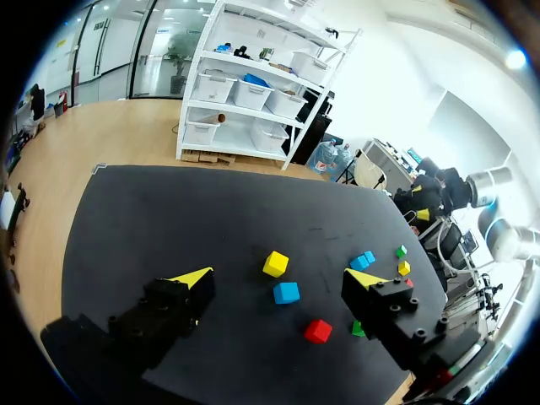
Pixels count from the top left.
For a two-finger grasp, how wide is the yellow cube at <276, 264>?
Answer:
36 mm
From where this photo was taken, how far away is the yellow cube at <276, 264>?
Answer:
277 mm
